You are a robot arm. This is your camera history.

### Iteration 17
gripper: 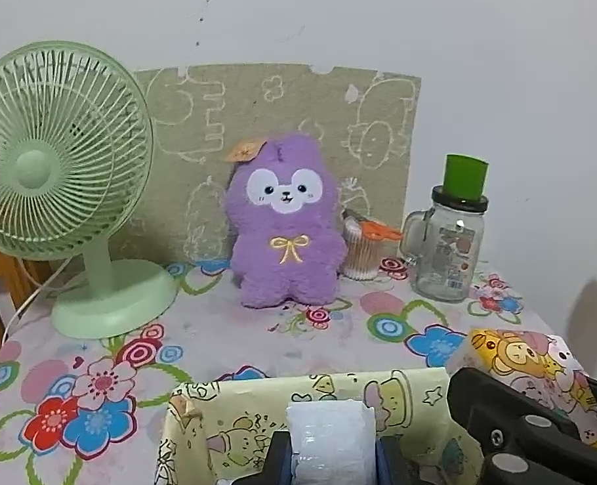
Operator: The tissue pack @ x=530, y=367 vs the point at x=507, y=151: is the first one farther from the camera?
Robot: nope
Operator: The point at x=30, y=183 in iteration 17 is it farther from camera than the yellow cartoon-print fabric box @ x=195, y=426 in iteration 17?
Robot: yep
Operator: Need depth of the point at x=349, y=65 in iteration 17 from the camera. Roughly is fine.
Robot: Maybe 516 millimeters.

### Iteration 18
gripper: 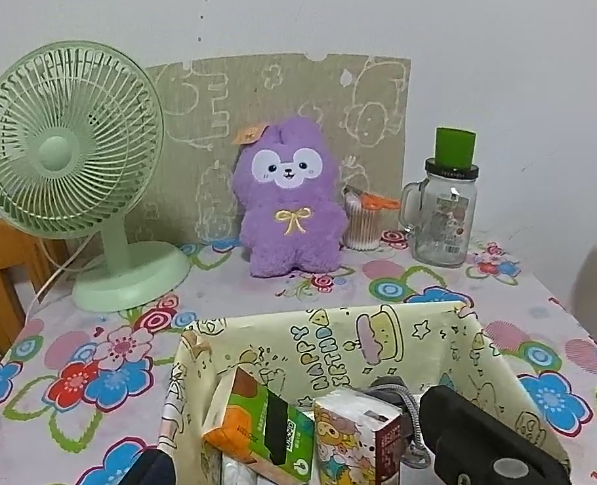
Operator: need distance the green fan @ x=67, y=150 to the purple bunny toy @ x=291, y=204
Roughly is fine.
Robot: 271 millimeters or so.
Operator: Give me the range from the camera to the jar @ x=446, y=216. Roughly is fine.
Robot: 506 millimeters from the camera.
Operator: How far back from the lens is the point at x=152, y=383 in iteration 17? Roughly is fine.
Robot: Estimated at 351 millimeters.
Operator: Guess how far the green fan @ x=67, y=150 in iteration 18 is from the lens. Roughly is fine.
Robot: Looks like 340 millimeters.
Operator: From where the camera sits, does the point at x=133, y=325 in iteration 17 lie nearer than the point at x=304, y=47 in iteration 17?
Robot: yep
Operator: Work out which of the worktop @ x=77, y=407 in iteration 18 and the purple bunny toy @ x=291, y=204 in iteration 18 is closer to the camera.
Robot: The worktop is nearer the lens.
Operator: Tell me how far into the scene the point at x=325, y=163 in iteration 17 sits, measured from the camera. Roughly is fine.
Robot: That's 567 millimeters.
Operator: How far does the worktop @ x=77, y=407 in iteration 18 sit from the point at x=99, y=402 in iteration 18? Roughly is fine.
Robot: My estimate is 24 millimeters.
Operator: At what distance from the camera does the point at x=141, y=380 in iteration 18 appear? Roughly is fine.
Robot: I'd say 345 millimeters.
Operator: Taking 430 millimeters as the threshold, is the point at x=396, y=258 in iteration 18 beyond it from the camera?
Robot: yep
